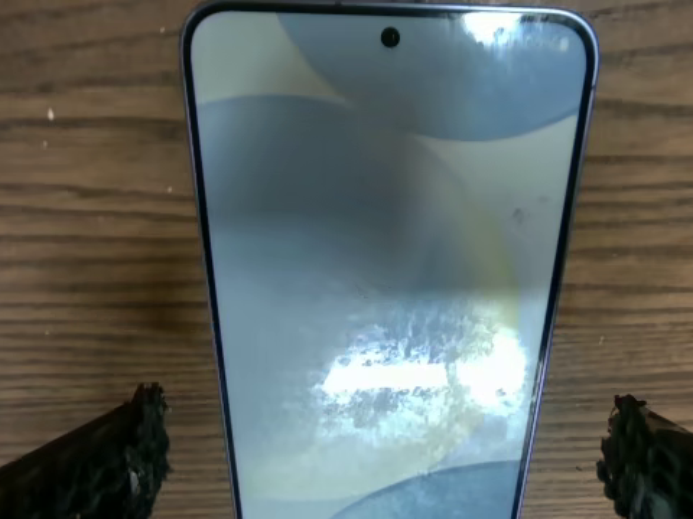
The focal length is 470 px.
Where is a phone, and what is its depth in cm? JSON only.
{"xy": [389, 117], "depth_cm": 8.9}
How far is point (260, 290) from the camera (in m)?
0.10
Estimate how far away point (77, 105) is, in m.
0.09
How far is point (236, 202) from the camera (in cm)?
9.4
